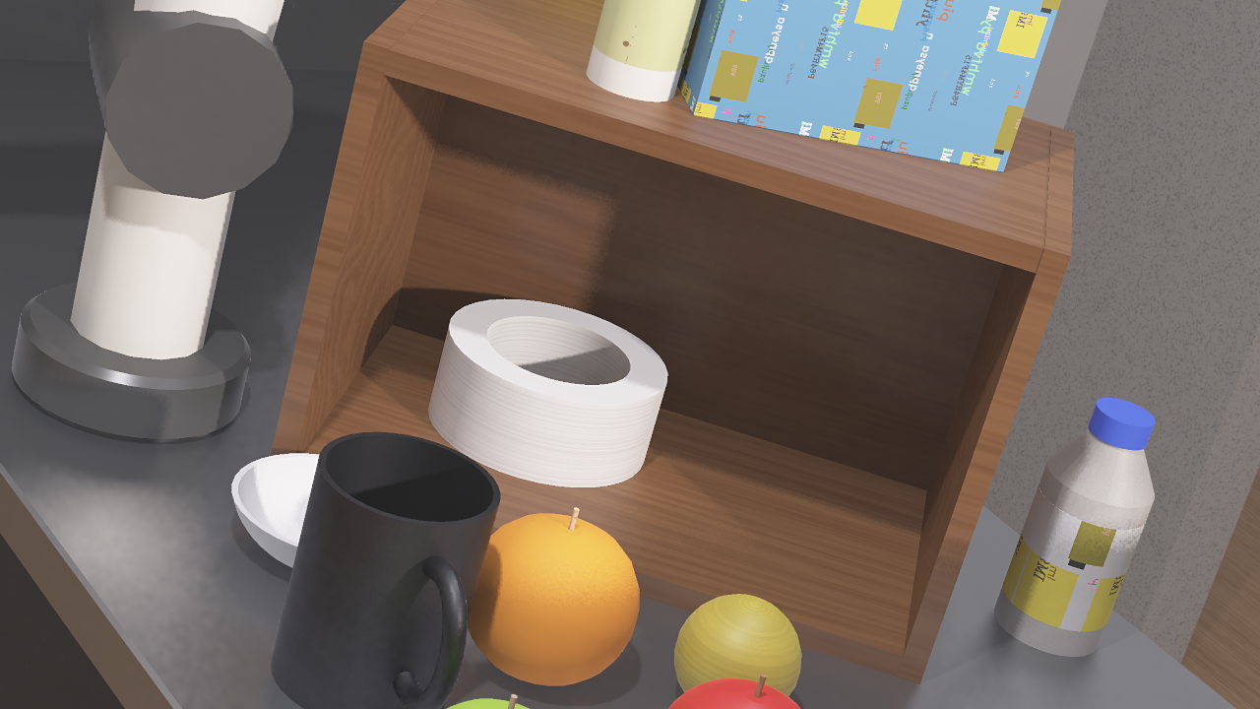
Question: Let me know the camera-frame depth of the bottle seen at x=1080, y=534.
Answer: 1.27 m

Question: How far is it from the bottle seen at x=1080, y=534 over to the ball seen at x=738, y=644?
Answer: 0.23 m

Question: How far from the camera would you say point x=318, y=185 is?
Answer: 1.62 m

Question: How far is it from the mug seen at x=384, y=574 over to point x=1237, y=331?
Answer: 2.30 m

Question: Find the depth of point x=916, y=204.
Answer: 1.16 m

